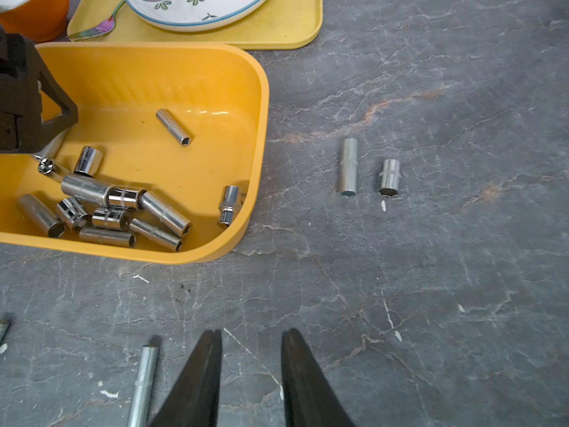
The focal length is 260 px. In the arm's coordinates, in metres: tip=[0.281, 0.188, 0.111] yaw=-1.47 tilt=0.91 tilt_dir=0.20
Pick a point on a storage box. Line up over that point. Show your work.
Storage box: pixel (148, 73)
Going straight down, the gripper lands at: (269, 334)
Gap right in the picture: about -0.100 m
Gap up in the picture: about 0.197 m
Picture right, in the arm's axes = (cos(yaw), sin(yaw)) = (cos(-1.47), sin(-1.47)) = (0.101, -0.995)
Picture up, in the arm's axes = (-sin(yaw), cos(yaw)) = (0.995, 0.101)
Move = gap right * picture right + gap up * picture up = -0.100 * (0.101, -0.995) + 0.197 * (0.995, 0.101) = (0.186, 0.119) m
Goal = tip + move = (0.281, 0.188) + (0.186, 0.119) = (0.467, 0.307) m
Distance to move = sqrt(0.186^2 + 0.119^2) = 0.221 m
Already lined up (within 0.02 m)? 0.221 >= 0.02, so no
